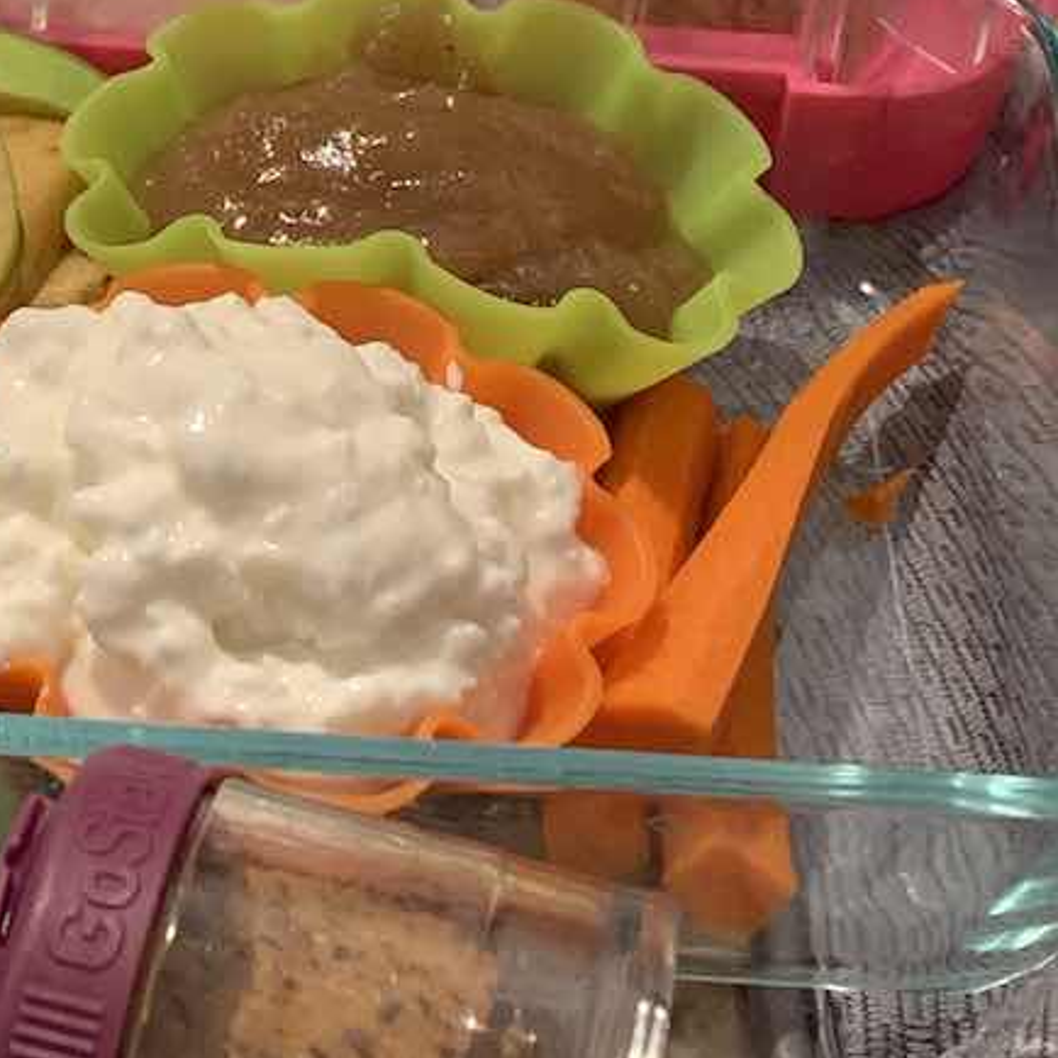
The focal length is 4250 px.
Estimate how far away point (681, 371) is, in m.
0.407
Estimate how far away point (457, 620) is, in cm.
36.2
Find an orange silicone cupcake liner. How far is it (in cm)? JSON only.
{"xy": [432, 359], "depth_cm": 40.0}
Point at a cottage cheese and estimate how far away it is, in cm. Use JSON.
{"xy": [249, 522], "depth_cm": 36.0}
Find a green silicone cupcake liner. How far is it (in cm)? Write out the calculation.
Position in the image: (510, 64)
Edges: (79, 108), (795, 232)
Apparent span = √((795 − 79)² + (232 − 108)²) = 727 px
True span ≈ 7.3 cm
Depth = focal length × true span / apparent span = 4250 × 7.3 / 727 = 42.7 cm
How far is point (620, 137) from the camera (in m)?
0.427
